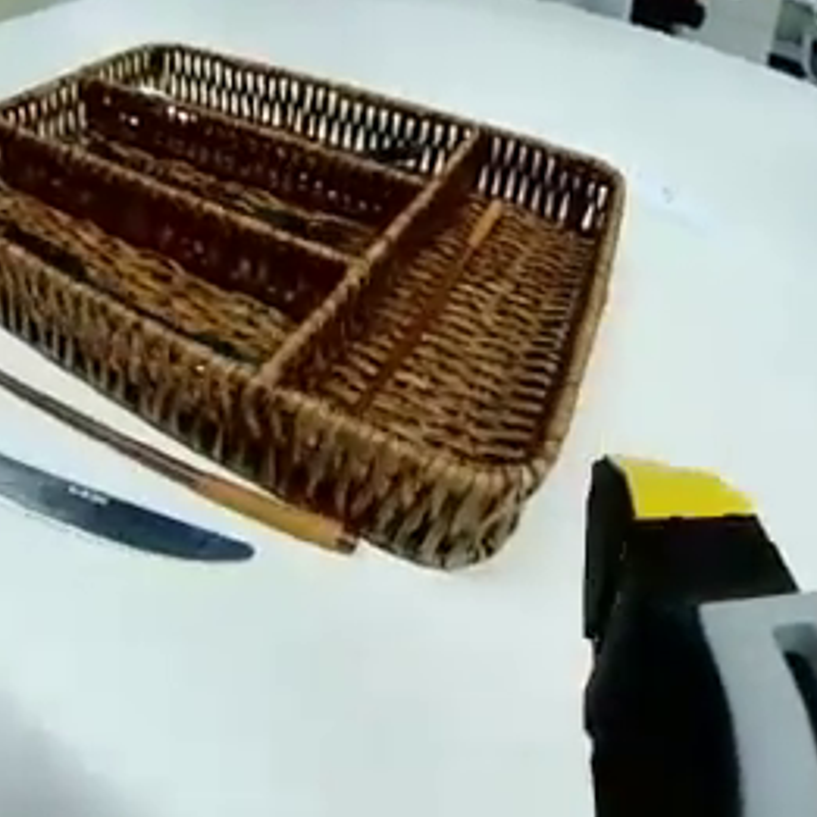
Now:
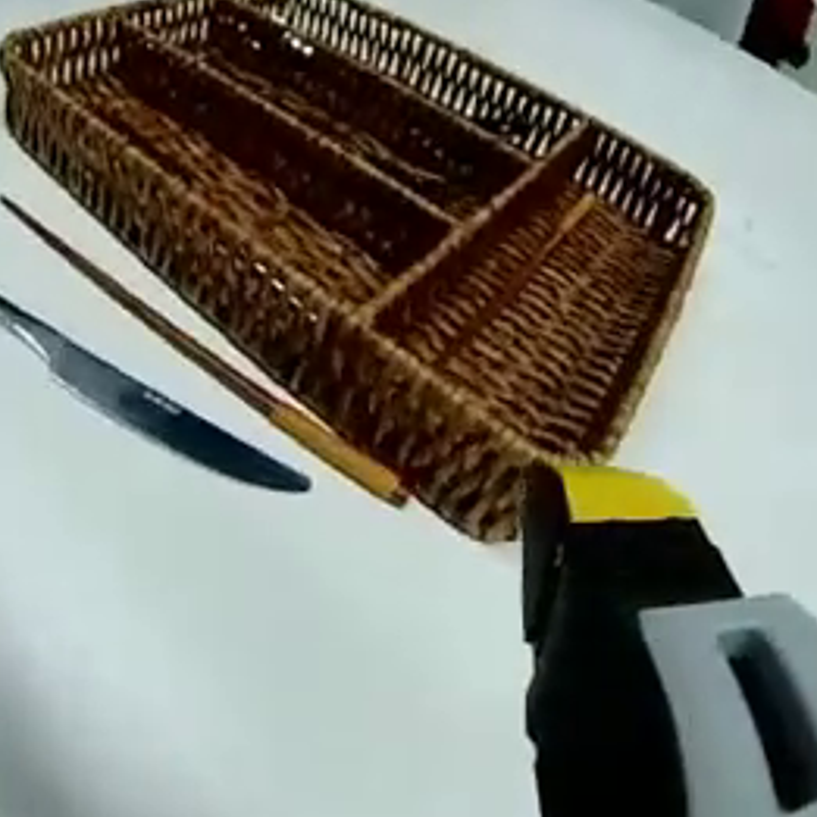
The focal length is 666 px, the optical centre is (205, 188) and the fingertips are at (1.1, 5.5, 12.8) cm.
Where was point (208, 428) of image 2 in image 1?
[136, 511]
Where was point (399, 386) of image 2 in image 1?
[316, 436]
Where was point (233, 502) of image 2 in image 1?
[172, 580]
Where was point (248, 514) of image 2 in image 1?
[190, 590]
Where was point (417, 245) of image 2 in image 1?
[317, 291]
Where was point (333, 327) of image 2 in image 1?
[237, 391]
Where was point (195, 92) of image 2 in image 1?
[77, 180]
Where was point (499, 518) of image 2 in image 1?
[455, 543]
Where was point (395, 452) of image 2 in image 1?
[333, 500]
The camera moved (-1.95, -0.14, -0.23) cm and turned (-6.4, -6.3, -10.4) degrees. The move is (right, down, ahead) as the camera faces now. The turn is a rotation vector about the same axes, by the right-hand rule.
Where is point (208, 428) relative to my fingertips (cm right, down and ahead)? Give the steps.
In image 1: (136, 511)
Lens distortion: too large to triangulate
Depth ~ 23.0 cm
Right of the camera ~ 0.1 cm
Down from the camera ~ 8.7 cm
Offset = (right, down, depth) - fingertips = (0.1, 8.7, 23.0) - (1.1, 5.5, 12.8) = (-1.0, 3.2, 10.2) cm
Is that point where the fingertips would close? no
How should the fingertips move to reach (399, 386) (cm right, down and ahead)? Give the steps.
In image 1: (316, 436)
Lens distortion: too large to triangulate
Depth ~ 20.6 cm
Right of the camera ~ 6.4 cm
Down from the camera ~ 6.5 cm
Offset = (right, down, depth) - fingertips = (6.4, 6.5, 20.6) - (1.1, 5.5, 12.8) = (5.3, 1.0, 7.8) cm
Is that point where the fingertips would close? no
